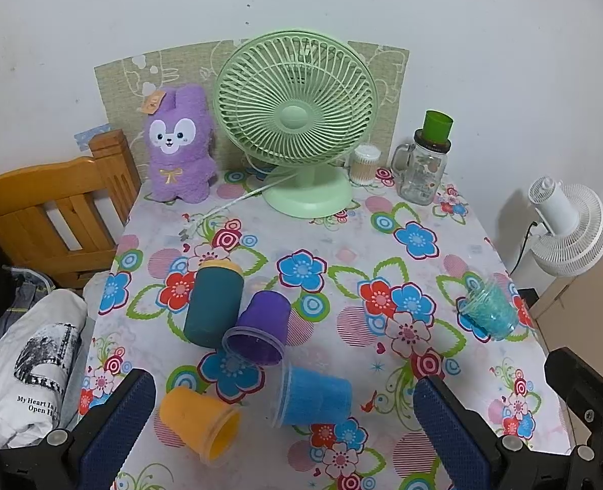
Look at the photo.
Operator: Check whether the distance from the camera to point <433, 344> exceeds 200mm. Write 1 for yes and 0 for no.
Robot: 1
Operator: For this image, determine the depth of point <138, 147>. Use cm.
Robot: roughly 58.7cm
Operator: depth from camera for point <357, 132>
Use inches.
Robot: roughly 16.8in
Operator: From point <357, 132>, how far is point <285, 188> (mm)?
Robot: roughly 208mm
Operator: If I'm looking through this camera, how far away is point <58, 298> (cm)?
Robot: roughly 56.8cm
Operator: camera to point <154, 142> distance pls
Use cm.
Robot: roughly 51.4cm
